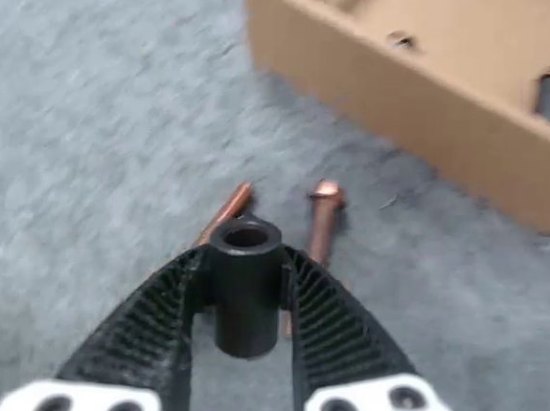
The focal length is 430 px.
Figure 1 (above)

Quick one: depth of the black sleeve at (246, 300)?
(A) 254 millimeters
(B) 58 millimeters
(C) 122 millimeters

C

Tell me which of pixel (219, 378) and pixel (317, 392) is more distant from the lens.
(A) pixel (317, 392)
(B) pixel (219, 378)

B

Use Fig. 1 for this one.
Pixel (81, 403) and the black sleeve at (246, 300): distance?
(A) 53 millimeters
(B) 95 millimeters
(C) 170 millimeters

A

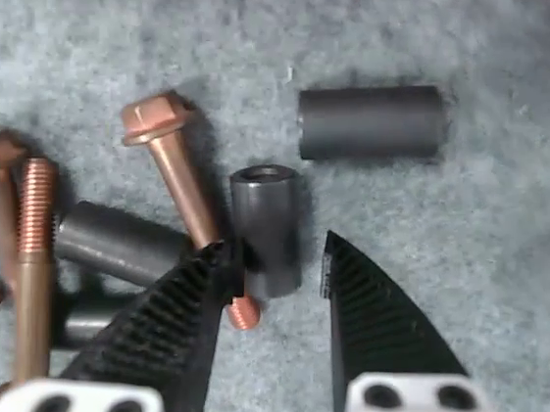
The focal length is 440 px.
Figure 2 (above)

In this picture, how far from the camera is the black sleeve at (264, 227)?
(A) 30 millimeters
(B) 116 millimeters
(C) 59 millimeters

B

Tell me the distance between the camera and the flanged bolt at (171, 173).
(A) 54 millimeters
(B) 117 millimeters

B

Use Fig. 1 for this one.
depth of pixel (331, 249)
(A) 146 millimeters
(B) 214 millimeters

B

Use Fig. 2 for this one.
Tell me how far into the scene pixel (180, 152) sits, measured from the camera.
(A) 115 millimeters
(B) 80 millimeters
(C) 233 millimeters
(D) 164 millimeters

A

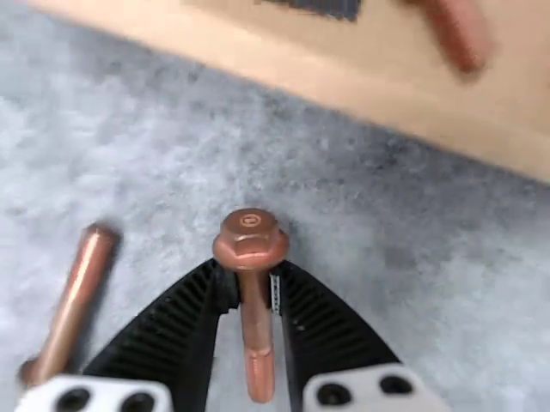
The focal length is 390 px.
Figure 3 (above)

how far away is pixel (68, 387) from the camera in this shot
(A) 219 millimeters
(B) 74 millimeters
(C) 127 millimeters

B

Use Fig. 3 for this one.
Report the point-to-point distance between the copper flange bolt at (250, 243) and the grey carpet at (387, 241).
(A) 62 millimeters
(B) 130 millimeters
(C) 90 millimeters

A

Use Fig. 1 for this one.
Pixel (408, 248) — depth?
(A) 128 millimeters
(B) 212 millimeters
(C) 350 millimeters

B

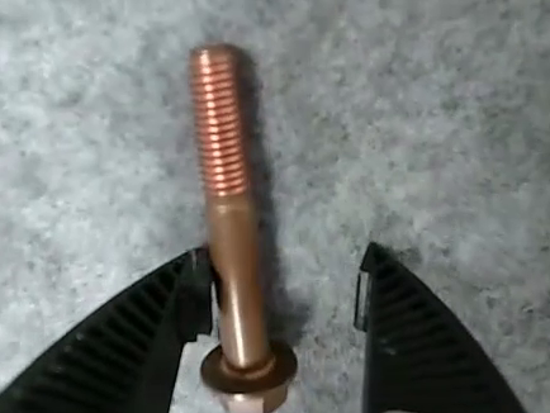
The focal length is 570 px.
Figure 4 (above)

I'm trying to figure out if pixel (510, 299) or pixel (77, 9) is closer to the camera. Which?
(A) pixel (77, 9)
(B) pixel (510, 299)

A

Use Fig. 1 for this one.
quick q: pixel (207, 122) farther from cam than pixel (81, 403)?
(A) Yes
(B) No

A

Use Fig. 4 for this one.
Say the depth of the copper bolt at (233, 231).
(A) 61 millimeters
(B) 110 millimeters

B

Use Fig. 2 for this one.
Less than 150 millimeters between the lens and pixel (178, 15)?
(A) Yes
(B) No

A

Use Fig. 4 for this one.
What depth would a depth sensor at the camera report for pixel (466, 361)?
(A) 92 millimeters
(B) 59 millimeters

A

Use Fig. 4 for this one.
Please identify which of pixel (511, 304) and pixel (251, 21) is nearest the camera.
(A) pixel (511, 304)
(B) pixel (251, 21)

B

